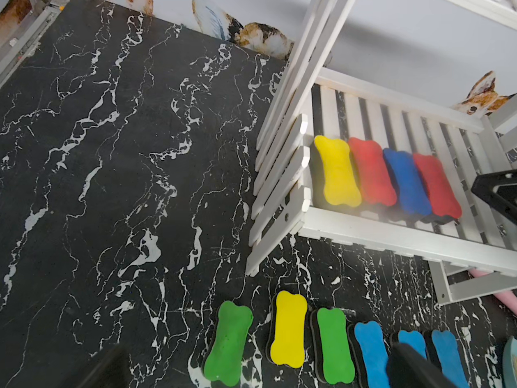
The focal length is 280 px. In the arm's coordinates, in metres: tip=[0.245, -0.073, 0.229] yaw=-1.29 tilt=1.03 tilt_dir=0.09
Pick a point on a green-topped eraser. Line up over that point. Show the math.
Green-topped eraser: at (223, 363)
Where the gripper would land: (196, 369)
Gap right in the image ~ 0.023 m
Gap up in the image ~ 0.005 m
Image right, in the arm's axes = (cos(yaw), sin(yaw)) = (cos(-1.29), sin(-1.29)) = (0.277, -0.961)
Image up, in the arm's axes = (-sin(yaw), cos(yaw)) = (0.961, 0.277)
Move = gap right * image right + gap up * image up = 0.023 * (0.277, -0.961) + 0.005 * (0.961, 0.277) = (0.011, -0.021) m
Goal = tip + move = (0.245, -0.073) + (0.011, -0.021) = (0.256, -0.094) m
Length of the move = sqrt(0.011**2 + (-0.021)**2) = 0.024 m
Lined up to begin with (within 0.02 m)? 0.024 >= 0.02, so no
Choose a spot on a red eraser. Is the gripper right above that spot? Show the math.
Red eraser: at (376, 186)
Where the gripper would land: (196, 369)
Gap right in the image ~ 0.131 m
Gap up in the image ~ 0.133 m
Image right, in the arm's axes = (cos(yaw), sin(yaw)) = (cos(-1.29), sin(-1.29)) = (0.277, -0.961)
Image up, in the arm's axes = (-sin(yaw), cos(yaw)) = (0.961, 0.277)
Move = gap right * image right + gap up * image up = 0.131 * (0.277, -0.961) + 0.133 * (0.961, 0.277) = (0.164, -0.089) m
Goal = tip + move = (0.245, -0.073) + (0.164, -0.089) = (0.409, -0.162) m
Length of the move = sqrt(0.164**2 + (-0.089)**2) = 0.187 m
Lined up (within 0.02 m)? 0.187 >= 0.02, so no
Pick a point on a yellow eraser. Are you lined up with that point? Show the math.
Yellow eraser: at (340, 190)
Where the gripper would land: (196, 369)
Gap right in the image ~ 0.094 m
Gap up in the image ~ 0.124 m
Image right, in the arm's axes = (cos(yaw), sin(yaw)) = (cos(-1.29), sin(-1.29)) = (0.277, -0.961)
Image up, in the arm's axes = (-sin(yaw), cos(yaw)) = (0.961, 0.277)
Move = gap right * image right + gap up * image up = 0.094 * (0.277, -0.961) + 0.124 * (0.961, 0.277) = (0.145, -0.056) m
Goal = tip + move = (0.245, -0.073) + (0.145, -0.056) = (0.390, -0.129) m
Length of the move = sqrt(0.145**2 + (-0.056)**2) = 0.155 m
Lined up (within 0.02 m)? 0.155 >= 0.02, so no
